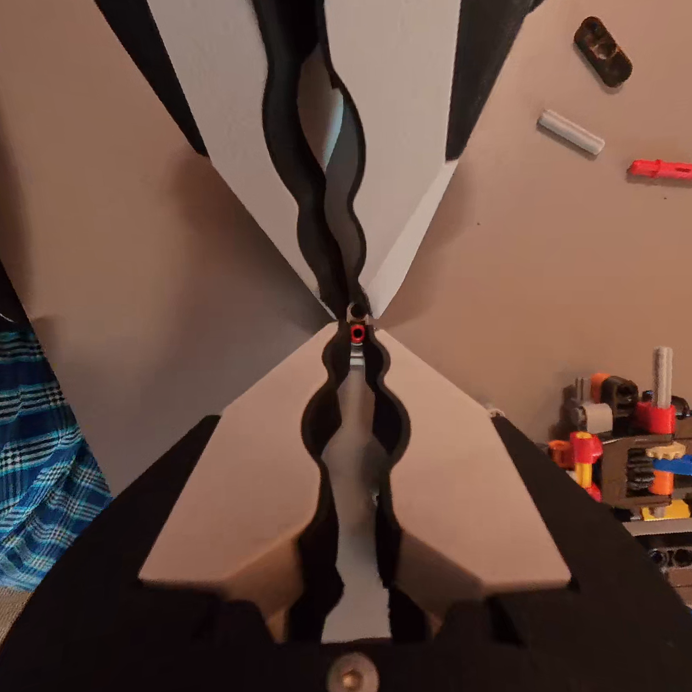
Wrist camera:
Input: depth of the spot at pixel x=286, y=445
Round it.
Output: 9 centimeters
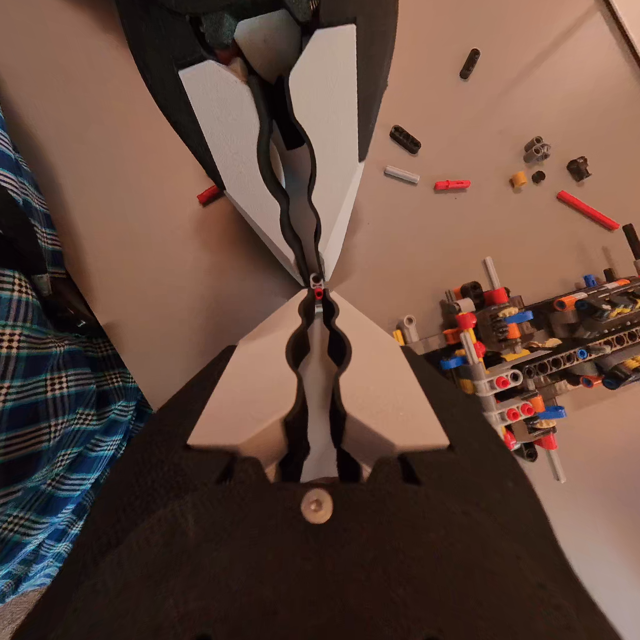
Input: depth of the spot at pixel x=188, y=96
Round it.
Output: 10 centimeters
